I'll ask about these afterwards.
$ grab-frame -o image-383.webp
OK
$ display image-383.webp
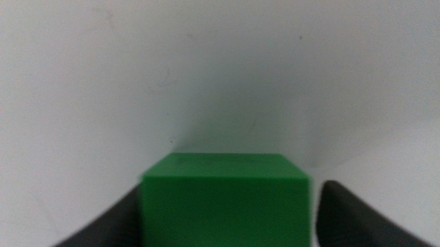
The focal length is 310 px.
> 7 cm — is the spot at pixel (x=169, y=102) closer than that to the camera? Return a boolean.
False
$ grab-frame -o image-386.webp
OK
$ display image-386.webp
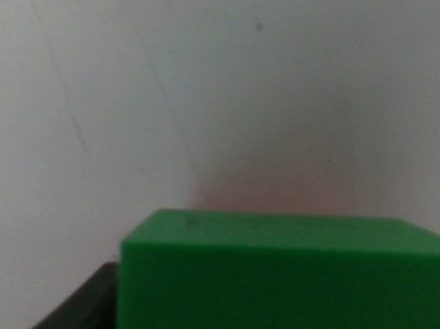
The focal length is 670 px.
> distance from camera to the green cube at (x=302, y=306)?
9.1 cm
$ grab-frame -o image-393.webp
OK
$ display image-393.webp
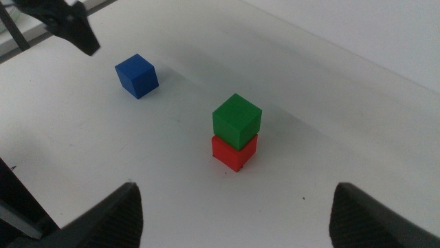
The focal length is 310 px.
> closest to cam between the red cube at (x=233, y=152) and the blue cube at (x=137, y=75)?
The red cube
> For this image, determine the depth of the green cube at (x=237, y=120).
40.5 cm
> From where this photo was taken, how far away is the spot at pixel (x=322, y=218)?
43.3 cm
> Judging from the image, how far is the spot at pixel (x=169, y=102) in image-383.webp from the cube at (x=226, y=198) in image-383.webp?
6.1 cm
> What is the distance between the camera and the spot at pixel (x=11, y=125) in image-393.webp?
54.0 cm
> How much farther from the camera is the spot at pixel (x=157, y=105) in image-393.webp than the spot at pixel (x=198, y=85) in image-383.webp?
43.0 cm
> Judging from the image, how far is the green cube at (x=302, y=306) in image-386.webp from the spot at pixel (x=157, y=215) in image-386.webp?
7.8 cm
